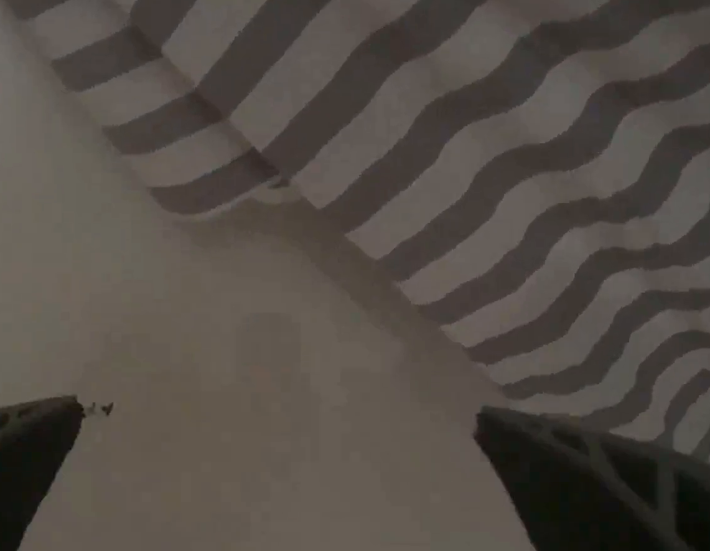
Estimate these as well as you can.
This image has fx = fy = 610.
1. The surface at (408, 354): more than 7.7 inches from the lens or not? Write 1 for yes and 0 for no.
1
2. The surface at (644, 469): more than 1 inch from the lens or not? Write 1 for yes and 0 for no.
1
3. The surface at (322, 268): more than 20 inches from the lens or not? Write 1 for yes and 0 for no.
0
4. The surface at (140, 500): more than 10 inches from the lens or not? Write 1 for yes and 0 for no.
1
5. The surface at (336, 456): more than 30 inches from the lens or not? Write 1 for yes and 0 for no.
0
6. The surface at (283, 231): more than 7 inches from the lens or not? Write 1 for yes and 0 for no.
1
